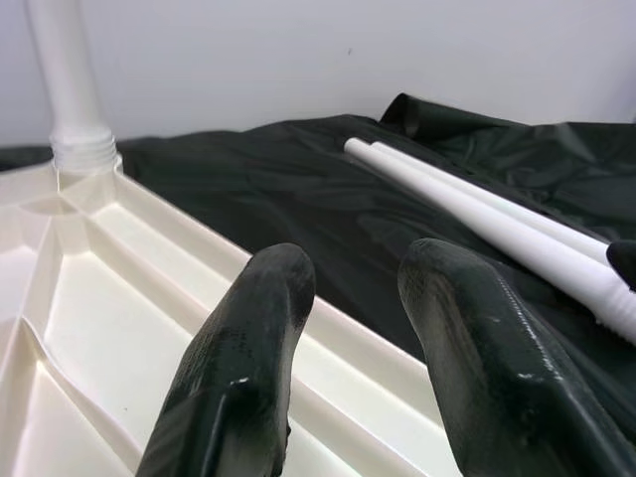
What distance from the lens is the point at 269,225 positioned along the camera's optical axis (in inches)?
13.14

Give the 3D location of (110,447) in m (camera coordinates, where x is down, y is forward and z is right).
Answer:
(0.096, 0.177, -0.095)

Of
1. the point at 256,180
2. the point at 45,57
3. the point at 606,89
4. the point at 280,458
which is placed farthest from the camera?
the point at 606,89

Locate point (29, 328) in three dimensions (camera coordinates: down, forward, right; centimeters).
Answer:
(5.1, 21.2, -15.8)

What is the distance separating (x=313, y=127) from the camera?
0.543 metres

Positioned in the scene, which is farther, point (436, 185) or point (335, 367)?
point (436, 185)

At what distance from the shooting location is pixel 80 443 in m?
0.176

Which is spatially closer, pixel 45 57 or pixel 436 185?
pixel 45 57

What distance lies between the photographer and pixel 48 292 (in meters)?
0.239

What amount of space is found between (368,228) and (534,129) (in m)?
0.426

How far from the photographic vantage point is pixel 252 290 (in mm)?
73

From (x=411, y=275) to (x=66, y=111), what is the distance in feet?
0.983

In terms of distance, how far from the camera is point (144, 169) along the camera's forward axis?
1.206ft

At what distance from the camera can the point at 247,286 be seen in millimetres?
75

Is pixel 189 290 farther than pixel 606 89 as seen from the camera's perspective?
No

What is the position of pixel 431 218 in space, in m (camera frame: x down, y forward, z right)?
(-0.015, 0.393, 0.105)

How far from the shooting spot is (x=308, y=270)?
0.305 ft

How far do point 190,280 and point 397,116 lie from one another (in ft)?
1.571

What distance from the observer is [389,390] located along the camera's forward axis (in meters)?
0.209

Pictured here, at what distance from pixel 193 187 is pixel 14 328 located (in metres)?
0.183

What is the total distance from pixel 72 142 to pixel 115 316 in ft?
0.466

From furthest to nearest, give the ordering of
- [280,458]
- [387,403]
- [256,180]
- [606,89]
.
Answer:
[606,89]
[256,180]
[387,403]
[280,458]

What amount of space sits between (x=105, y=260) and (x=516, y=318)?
10.79 inches
